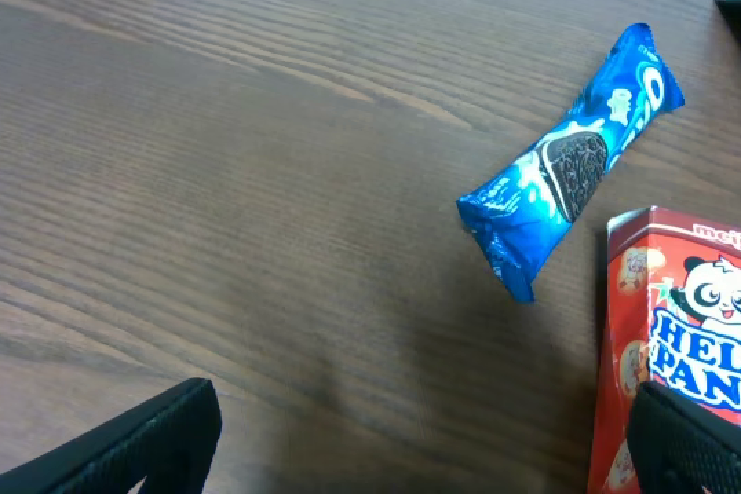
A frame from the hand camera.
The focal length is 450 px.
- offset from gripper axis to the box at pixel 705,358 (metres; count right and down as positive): [0.098, 0.029]
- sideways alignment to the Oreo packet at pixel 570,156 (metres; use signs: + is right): 0.067
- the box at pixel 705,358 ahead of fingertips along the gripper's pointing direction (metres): 0.049
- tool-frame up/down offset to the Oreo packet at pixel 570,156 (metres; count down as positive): -0.021
